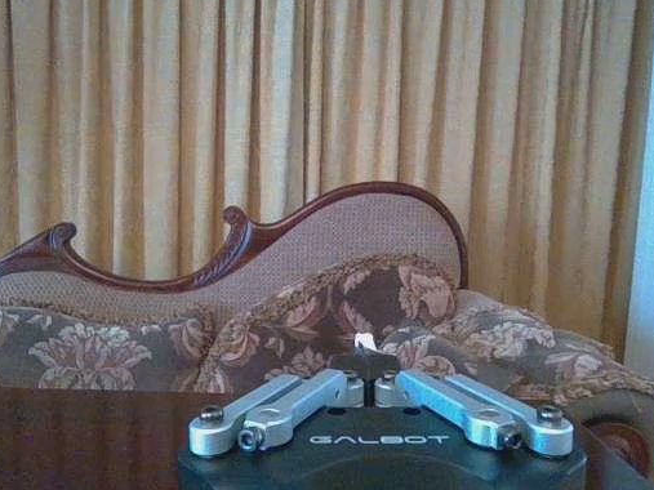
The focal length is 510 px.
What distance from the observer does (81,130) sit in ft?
6.988

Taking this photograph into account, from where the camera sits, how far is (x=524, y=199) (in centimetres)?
231.5

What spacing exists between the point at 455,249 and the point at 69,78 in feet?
5.682

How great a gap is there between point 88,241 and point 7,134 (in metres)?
0.559

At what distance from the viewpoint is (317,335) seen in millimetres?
1437

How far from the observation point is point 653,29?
7.293 ft

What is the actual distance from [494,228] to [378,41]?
3.231 ft

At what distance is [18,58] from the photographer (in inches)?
83.05

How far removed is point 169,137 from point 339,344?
125.8 centimetres

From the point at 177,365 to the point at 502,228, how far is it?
1.545 meters

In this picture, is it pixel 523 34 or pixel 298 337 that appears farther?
pixel 523 34

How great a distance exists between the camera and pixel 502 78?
2240mm

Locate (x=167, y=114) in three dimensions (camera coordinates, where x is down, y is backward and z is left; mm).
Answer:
(-555, -2149, 676)

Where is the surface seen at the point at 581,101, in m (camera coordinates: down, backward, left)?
(-0.665, -2.294, -1.173)

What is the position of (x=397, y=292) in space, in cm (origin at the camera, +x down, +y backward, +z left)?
(13.5, -144.0, -20.3)

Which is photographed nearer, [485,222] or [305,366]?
[305,366]

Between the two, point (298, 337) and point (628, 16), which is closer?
point (298, 337)

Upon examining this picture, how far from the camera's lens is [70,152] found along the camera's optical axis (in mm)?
2157

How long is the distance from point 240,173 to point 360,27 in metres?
0.831

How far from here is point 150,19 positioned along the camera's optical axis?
2122 mm

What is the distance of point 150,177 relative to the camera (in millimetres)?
2183
